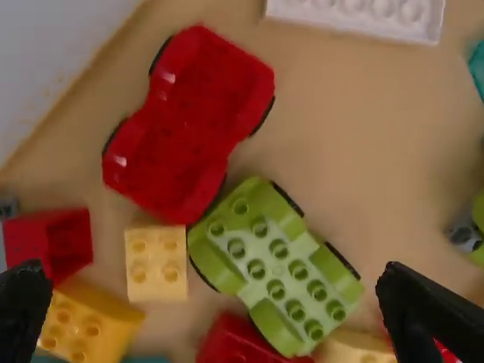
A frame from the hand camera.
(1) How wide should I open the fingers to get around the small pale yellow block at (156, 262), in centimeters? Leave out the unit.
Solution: 3.3
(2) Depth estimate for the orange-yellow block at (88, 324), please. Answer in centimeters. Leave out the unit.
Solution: 18.4
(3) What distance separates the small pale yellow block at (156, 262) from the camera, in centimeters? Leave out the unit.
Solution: 18.5
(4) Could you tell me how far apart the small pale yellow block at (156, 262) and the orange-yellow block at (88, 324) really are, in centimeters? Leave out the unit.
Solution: 5.0
